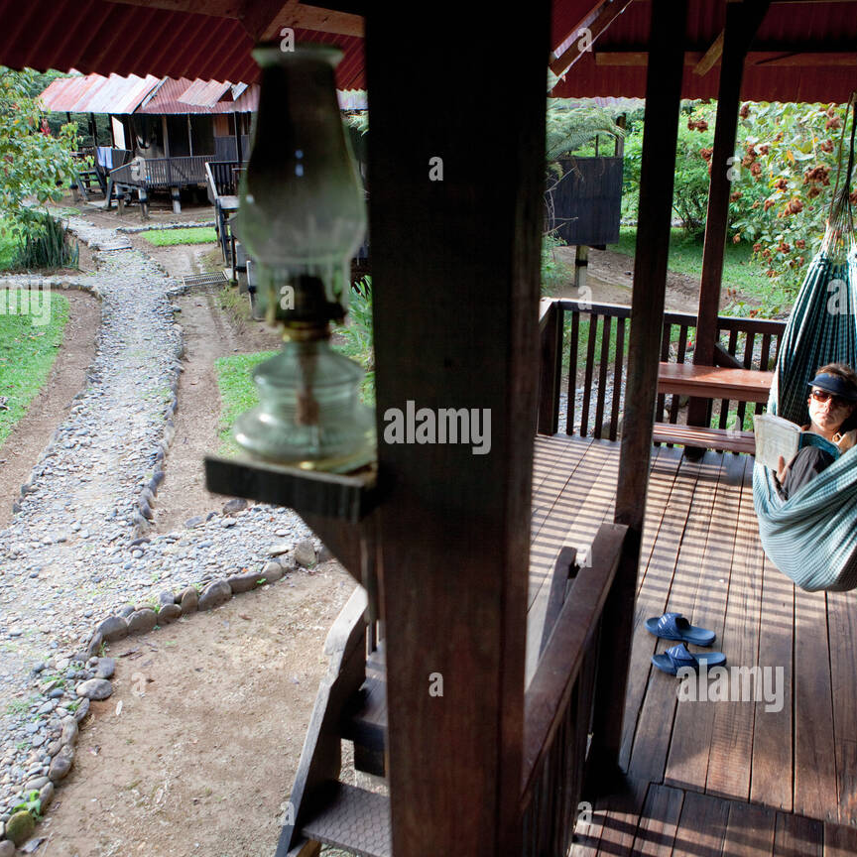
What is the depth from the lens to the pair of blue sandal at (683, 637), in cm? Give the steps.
Opposite edges: (655, 667), (722, 653)
Actual size across the line of sight ~ 23.8 cm
Size in the image = sqrt((722 - 655)**2 + (667 - 653)**2) = 68 px
Focal length ~ 840 px
Distance from the camera = focal length * actual size / size in the image = 840 * 23.8 / 68 = 294.0 cm
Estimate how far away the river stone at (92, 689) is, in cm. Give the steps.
Opposite edges: (75, 689), (113, 689)
Actual size across the line of sight ~ 17.8 cm
Size in the image = 113 - 75 = 38 px
Distance from the camera = focal length * actual size / size in the image = 840 * 17.8 / 38 = 393.5 cm
